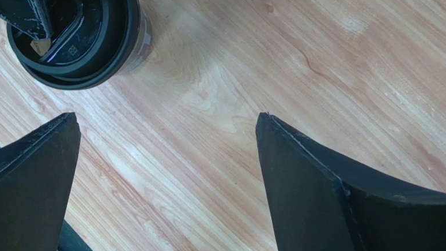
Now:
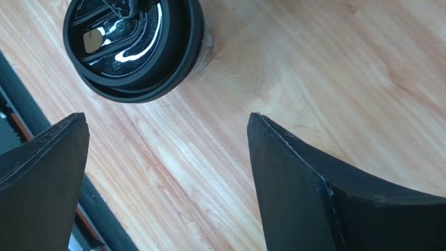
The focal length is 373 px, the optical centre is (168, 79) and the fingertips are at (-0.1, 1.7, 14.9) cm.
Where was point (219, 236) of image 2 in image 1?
[174, 230]
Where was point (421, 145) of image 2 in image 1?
[338, 120]
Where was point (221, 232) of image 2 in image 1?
[176, 226]
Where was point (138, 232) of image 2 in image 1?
[96, 240]
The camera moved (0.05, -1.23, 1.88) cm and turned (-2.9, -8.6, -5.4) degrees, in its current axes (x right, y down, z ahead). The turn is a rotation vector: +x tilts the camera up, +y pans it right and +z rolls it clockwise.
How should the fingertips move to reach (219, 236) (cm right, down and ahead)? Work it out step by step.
In image 1: (174, 230)
Lens distortion: small
With the camera's turn undone = (174, 230) rotated by (2.9, 8.6, 5.4) degrees = (216, 212)
Disparity in y = 212 − 236 = -24 px
Pixels from centre = 212 − 79 = 133 px
Depth = (focal length × move down − pixels from centre × move ahead) / disparity = (373 × (-1.23) − 133 × 1.88) / (-24) = (-458.79 − 250.04) / (-24) = -708.83 / (-24) = 29.5 cm
Right of the camera = (x − centre x) × depth / focal length = (219 − 168) × 29.5 / 373 = 4.0 cm
Down from the camera = (y − centre y) × depth / focal length = (236 − 79) × 29.5 / 373 = 12.4 cm
Offset = (right, down, depth) − fingertips = (4.0, 12.4, 29.5) − (-0.1, 1.7, 14.9) = (4.1, 10.7, 14.6) cm
Would the fingertips close on that exact spot? no
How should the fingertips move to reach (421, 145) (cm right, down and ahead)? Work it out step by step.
In image 1: (338, 120)
Lens distortion: small
With the camera's turn undone = (338, 120) rotated by (2.9, 8.6, 5.4) degrees = (406, 123)
Disparity in y = 123 − 145 = -22 px
Pixels from centre = 123 − 79 = 44 px
Depth = (focal length × move down − pixels from centre × move ahead) / disparity = (373 × (-1.23) − 44 × 1.88) / (-22) = (-458.79 − 82.72) / (-22) = -541.51 / (-22) = 24.6 cm
Right of the camera ≈ 16.9 cm
Down from the camera ≈ 4.3 cm
Offset = (right, down, depth) − fingertips = (16.9, 4.3, 24.6) − (-0.1, 1.7, 14.9) = (17.0, 2.6, 9.7) cm
Would the fingertips close on that exact spot? no
